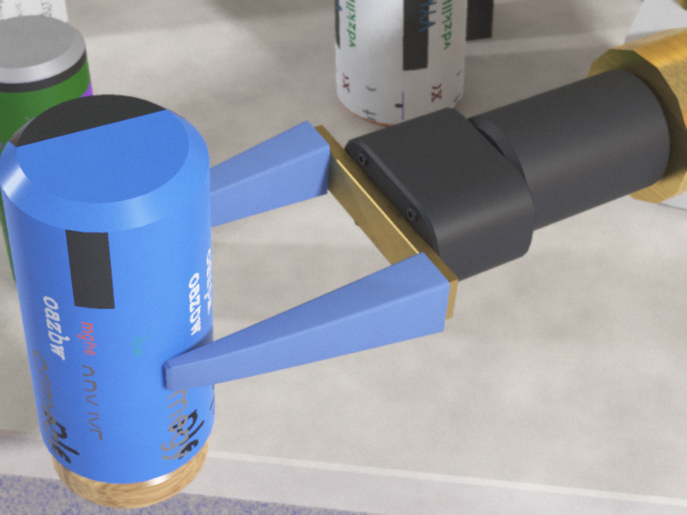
**How far away from the viewer does point (446, 212) sit? Tell me briefly.**
Roughly 48.8 centimeters.

**What's the camera's distance to the jar near (113, 290)? Tell me briefly.**
About 41.8 centimeters from the camera.

**Depth to point (13, 122), please. Tell me briefly.**
It's 60.8 centimeters away.

**What's the extra depth of point (221, 327) beyond point (327, 154)? Tell me briefly.**
by 14.2 centimeters

**Check whether the distance from the camera to point (61, 3) is below 190 centimeters. (yes/no)**
yes

**Please estimate how far point (61, 3) lies from the jar near (113, 290). Tell me briefly.**
I get 50.2 centimeters.

**How much is the distance from point (491, 190) to point (525, 224)? Tell me briefly.**
Roughly 1.9 centimeters.

**Is point (491, 190) more than 20 centimeters from where the picture was taken? (yes/no)**
yes

